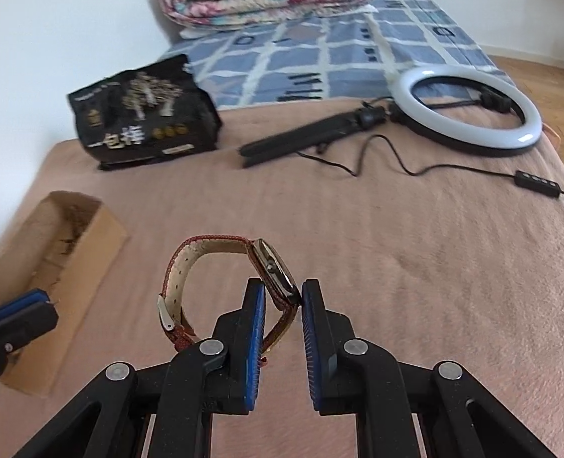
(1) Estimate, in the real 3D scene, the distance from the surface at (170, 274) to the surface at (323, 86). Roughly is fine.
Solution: ~49 cm.
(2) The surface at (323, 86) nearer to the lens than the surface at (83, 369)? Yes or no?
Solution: No.
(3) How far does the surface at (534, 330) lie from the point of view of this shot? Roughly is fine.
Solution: ~20 cm.
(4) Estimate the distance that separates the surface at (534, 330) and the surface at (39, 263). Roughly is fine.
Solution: ~62 cm.
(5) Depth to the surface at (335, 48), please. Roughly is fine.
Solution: ~64 cm.
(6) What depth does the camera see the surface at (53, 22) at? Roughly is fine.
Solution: ~47 cm.
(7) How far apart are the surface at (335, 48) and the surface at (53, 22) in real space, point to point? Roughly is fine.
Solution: ~72 cm.
